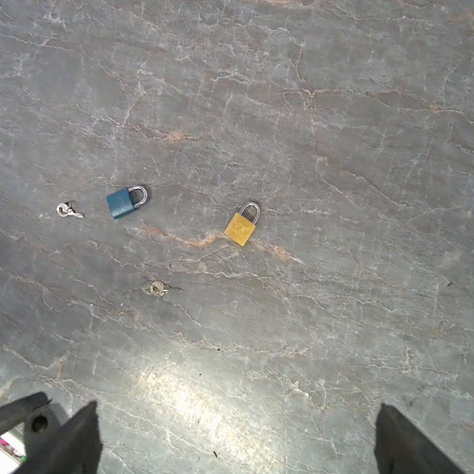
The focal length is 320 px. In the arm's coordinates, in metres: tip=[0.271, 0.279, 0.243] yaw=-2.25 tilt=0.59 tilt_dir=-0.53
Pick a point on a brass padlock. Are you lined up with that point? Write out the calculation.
Brass padlock: pixel (242, 227)
Where the gripper would land: (255, 324)
Error right in the picture ≈ -0.012 m
Error up in the picture ≈ 0.092 m
Picture right, in the arm's axes = (cos(yaw), sin(yaw)) = (cos(-2.25), sin(-2.25)) = (-0.628, -0.778)
Picture up, in the arm's axes = (-sin(yaw), cos(yaw)) = (0.778, -0.628)
Move = error right * picture right + error up * picture up = -0.012 * (-0.628, -0.778) + 0.092 * (0.778, -0.628) = (0.079, -0.048) m
Target = tip + move = (0.271, 0.279) + (0.079, -0.048) = (0.350, 0.231) m
Distance to move = sqrt(0.079^2 + (-0.048)^2) = 0.092 m
Lined up (within 0.02 m)? 0.092 >= 0.02, so no
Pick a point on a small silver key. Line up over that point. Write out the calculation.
Small silver key: pixel (63, 209)
Where the gripper would land: (255, 324)
Error right in the picture ≈ -0.214 m
Error up in the picture ≈ 0.116 m
Picture right, in the arm's axes = (cos(yaw), sin(yaw)) = (cos(-2.25), sin(-2.25)) = (-0.628, -0.778)
Picture up, in the arm's axes = (-sin(yaw), cos(yaw)) = (0.778, -0.628)
Move = error right * picture right + error up * picture up = -0.214 * (-0.628, -0.778) + 0.116 * (0.778, -0.628) = (0.225, 0.094) m
Target = tip + move = (0.271, 0.279) + (0.225, 0.094) = (0.496, 0.373) m
Distance to move = sqrt(0.225^2 + 0.094^2) = 0.244 m
Lined up to begin with (within 0.02 m)? 0.244 >= 0.02, so no
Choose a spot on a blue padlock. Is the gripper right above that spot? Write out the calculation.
Blue padlock: pixel (123, 207)
Where the gripper would land: (255, 324)
Error right in the picture ≈ -0.140 m
Error up in the picture ≈ 0.114 m
Picture right, in the arm's axes = (cos(yaw), sin(yaw)) = (cos(-2.25), sin(-2.25)) = (-0.628, -0.778)
Picture up, in the arm's axes = (-sin(yaw), cos(yaw)) = (0.778, -0.628)
Move = error right * picture right + error up * picture up = -0.140 * (-0.628, -0.778) + 0.114 * (0.778, -0.628) = (0.177, 0.037) m
Target = tip + move = (0.271, 0.279) + (0.177, 0.037) = (0.448, 0.316) m
Distance to move = sqrt(0.177^2 + 0.037^2) = 0.181 m
Lined up (within 0.02 m)? 0.181 >= 0.02, so no
